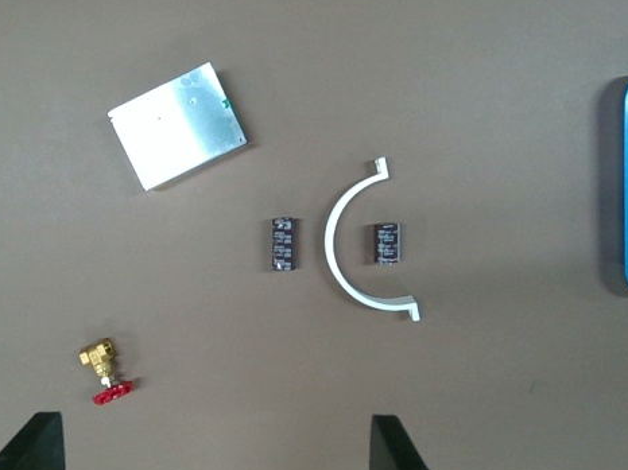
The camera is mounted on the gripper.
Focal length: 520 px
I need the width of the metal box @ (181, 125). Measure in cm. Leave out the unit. 12.9
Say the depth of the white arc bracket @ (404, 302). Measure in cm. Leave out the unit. 63.2
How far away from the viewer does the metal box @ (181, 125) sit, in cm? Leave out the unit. 59.5
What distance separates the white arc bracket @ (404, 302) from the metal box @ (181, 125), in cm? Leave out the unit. 33.8
